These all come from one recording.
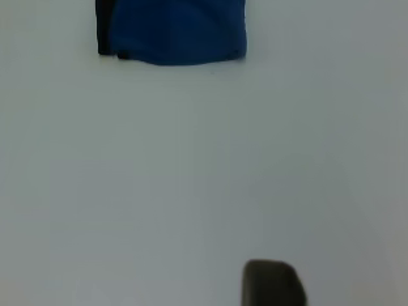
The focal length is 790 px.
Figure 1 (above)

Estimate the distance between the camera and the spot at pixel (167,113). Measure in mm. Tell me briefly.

Its depth is about 541 mm.

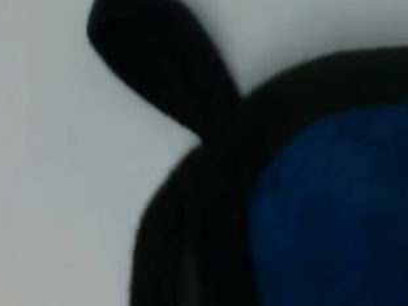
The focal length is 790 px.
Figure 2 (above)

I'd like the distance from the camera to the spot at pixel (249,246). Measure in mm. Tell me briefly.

Roughly 120 mm from the viewpoint.

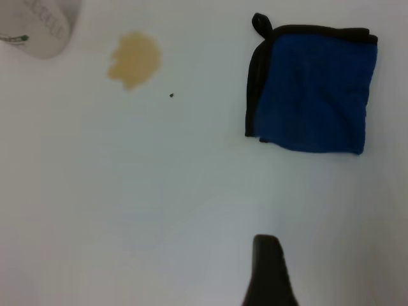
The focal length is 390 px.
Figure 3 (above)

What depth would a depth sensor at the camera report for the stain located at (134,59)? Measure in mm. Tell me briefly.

I'd say 405 mm.

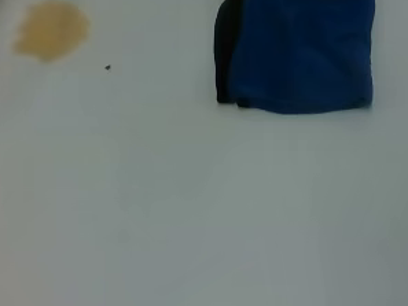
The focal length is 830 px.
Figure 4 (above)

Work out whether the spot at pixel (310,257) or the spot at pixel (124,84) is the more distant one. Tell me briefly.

The spot at pixel (124,84) lies farther out.

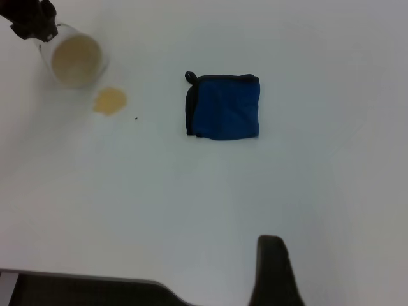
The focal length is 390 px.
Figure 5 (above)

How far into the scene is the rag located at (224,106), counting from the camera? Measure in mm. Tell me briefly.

The camera is 578 mm from the rag located at (224,106).

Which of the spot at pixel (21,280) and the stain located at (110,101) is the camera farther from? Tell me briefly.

The stain located at (110,101) is further.

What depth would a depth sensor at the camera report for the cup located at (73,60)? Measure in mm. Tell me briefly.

Roughly 617 mm from the viewpoint.

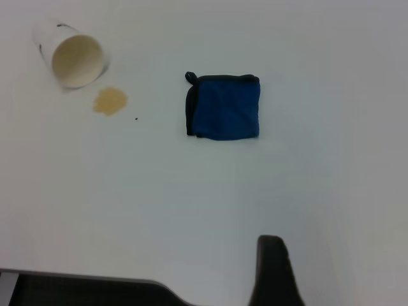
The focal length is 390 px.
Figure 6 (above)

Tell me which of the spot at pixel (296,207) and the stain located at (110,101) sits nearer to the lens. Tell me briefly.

Pretty sure it's the spot at pixel (296,207).

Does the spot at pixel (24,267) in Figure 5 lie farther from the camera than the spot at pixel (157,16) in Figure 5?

no

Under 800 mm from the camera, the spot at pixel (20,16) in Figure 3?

yes

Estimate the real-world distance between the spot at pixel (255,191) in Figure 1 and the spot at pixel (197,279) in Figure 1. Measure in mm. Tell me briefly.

It comes to 70 mm.

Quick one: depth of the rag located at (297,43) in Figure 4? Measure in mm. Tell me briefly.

574 mm or so.

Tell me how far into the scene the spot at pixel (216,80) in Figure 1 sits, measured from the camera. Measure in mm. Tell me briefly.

Looks like 554 mm.

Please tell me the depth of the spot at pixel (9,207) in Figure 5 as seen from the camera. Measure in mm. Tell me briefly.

521 mm.

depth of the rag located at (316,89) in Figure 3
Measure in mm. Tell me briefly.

About 358 mm.

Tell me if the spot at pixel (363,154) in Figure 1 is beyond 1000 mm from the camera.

no

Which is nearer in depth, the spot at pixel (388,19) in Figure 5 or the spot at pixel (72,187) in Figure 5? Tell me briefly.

The spot at pixel (72,187) in Figure 5 is nearer.

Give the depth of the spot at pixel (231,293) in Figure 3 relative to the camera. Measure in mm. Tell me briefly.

It's roughly 346 mm from the lens.

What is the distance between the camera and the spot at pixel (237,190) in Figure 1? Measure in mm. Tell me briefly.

Close to 517 mm.

